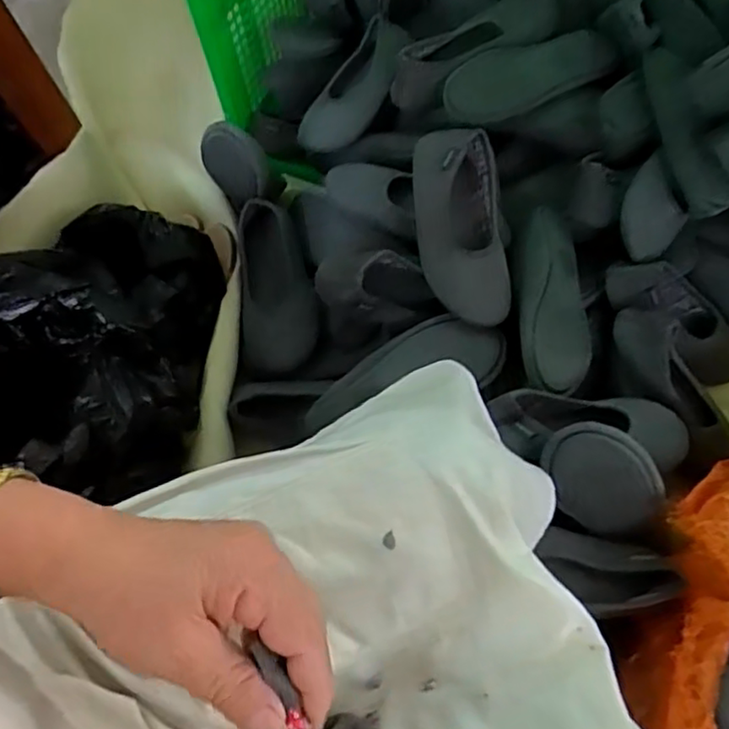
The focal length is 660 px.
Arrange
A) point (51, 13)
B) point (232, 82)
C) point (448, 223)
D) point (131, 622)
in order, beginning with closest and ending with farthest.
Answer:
point (131, 622), point (448, 223), point (232, 82), point (51, 13)

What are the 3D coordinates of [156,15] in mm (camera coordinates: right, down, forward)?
(-363, -609, 1150)

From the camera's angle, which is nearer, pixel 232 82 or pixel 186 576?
pixel 186 576

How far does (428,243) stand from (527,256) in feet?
0.380

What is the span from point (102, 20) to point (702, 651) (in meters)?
1.290

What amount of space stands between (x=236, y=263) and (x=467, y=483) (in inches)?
21.77

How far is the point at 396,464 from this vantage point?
1.313ft

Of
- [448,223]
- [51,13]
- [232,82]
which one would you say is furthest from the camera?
[51,13]

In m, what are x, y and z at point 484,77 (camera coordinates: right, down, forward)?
(0.156, -0.373, 0.855)

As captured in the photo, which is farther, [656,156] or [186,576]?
[656,156]

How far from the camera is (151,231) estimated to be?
2.569 ft

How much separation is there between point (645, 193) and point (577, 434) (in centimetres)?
36.6

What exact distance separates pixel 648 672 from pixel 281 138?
820 mm

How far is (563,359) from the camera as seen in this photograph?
74.2 centimetres

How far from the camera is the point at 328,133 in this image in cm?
90.3

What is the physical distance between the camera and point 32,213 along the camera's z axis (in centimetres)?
81.6

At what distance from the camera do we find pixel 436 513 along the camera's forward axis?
0.387 m

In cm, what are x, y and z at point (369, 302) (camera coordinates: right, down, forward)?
(0.5, -6.9, 73.2)

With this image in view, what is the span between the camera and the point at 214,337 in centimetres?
83.6

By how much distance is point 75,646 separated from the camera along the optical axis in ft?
1.204

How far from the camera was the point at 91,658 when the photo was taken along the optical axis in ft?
1.198

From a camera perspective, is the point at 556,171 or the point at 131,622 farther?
the point at 556,171

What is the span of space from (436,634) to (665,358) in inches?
20.33
